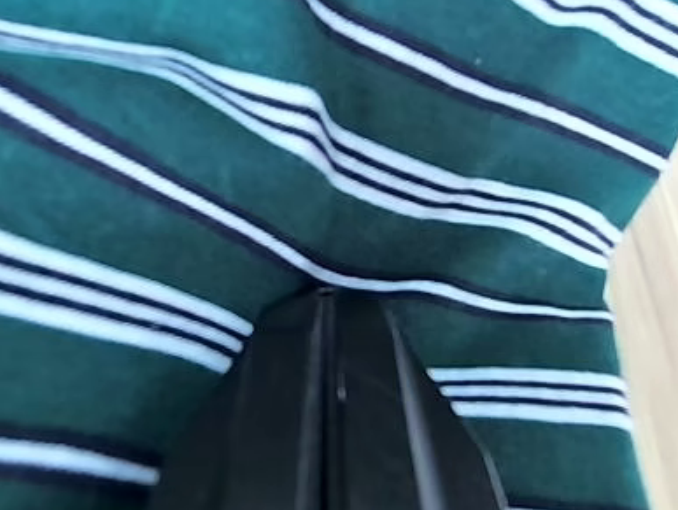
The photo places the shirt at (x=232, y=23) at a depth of 3.5 in.
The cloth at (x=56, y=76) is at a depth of 2.9 in.
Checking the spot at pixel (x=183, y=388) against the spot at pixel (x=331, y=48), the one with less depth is the spot at pixel (x=183, y=388).
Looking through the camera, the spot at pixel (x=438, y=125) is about 4.1 in away.
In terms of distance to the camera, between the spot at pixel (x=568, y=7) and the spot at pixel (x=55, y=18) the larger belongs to the spot at pixel (x=568, y=7).
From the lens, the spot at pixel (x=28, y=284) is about 2.8 in away.
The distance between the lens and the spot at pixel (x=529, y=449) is 3.7 in.
